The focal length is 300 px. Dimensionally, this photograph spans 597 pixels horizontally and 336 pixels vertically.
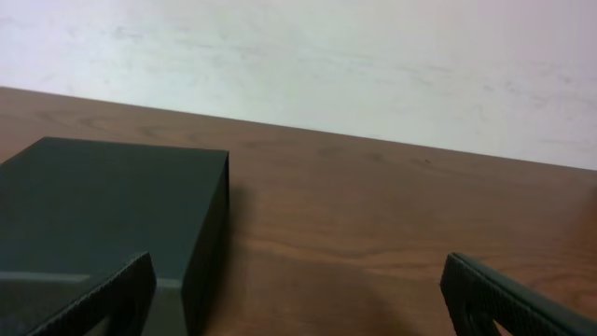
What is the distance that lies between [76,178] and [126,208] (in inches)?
2.75

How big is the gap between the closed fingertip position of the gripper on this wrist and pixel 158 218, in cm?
17.9

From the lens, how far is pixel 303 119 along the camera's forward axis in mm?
610

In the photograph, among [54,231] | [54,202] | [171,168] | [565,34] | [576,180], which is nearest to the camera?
[54,231]

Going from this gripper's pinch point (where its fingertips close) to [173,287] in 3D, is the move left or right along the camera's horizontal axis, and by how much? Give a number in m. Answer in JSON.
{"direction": "left", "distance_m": 0.076}

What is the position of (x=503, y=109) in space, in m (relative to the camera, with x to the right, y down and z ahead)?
(0.385, -0.106, 0.557)

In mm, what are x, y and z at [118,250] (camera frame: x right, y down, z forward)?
(-121, 57, 205)

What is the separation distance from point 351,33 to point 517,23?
0.879 ft

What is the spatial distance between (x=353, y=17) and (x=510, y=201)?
15.34 inches

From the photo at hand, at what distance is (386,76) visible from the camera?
1.812 feet

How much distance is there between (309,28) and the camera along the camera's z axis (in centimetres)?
52.8

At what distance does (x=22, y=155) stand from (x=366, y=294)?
1.188ft

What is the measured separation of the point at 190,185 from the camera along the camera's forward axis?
0.280 m

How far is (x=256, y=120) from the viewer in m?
0.622

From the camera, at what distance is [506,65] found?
521 millimetres

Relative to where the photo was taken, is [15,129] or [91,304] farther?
[15,129]

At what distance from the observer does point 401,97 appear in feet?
1.861

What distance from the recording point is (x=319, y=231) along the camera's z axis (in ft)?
1.190

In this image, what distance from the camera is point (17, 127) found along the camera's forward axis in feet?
1.658

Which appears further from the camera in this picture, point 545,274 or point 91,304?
point 545,274

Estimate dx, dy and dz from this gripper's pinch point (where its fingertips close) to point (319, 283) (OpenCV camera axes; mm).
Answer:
(24, 81, 205)

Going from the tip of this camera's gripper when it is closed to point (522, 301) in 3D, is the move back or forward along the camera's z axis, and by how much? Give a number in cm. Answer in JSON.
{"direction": "back", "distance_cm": 3.1}

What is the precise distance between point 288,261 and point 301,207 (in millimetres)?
95

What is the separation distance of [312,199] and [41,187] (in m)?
0.293

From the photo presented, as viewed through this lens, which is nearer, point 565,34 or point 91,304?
point 91,304

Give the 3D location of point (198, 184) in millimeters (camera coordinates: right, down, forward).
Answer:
(-91, 16, 282)

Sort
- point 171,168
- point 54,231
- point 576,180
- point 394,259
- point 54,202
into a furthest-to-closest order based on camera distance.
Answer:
point 576,180 → point 394,259 → point 171,168 → point 54,202 → point 54,231
